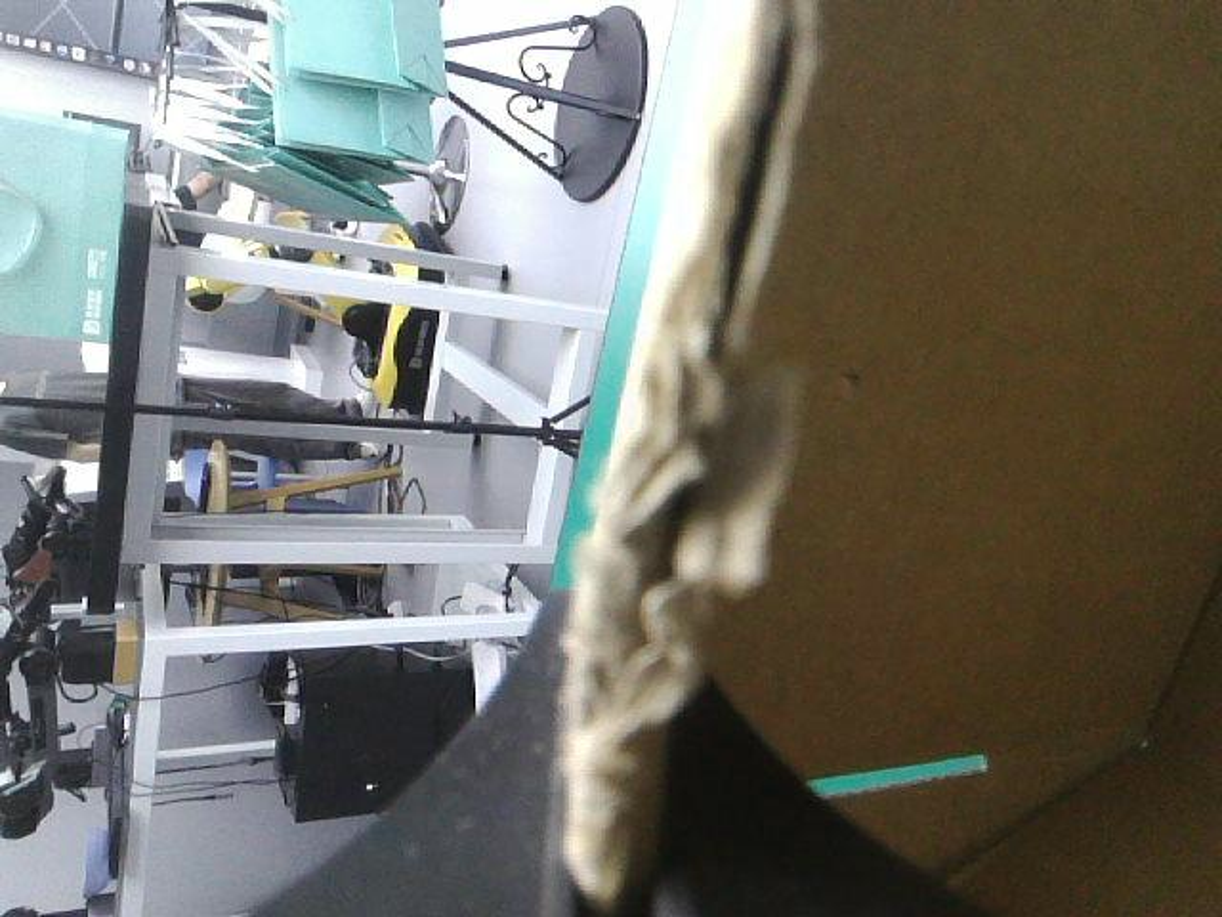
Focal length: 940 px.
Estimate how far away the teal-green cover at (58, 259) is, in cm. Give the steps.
True size ≈ 42.3 cm
Edge pixels: (55, 337), (64, 120)
Apparent size = √((64 − 55)² + (337 − 120)²) = 217 px
Depth = focal length × true size ÷ apparent size = 940 × 42.3 ÷ 217 = 183.2 cm
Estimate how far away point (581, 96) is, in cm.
246.2
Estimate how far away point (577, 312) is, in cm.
212.4
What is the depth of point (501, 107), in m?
2.880
